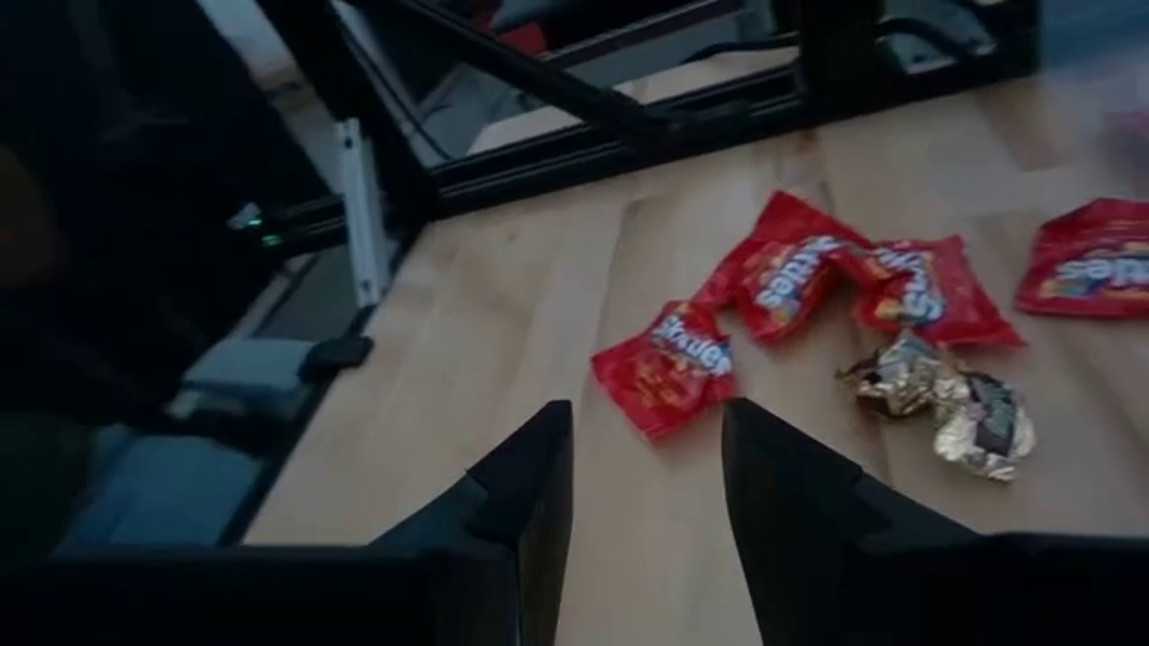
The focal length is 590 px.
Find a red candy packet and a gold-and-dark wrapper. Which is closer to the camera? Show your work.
Red candy packet: pixel (665, 374), depth ≈ 28.2 cm
Gold-and-dark wrapper: pixel (982, 440), depth ≈ 19.9 cm
Comparison: 19.9 < 28.2
Closer to the camera: gold-and-dark wrapper
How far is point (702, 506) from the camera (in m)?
0.241
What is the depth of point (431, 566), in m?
0.039
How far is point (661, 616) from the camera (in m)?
0.216
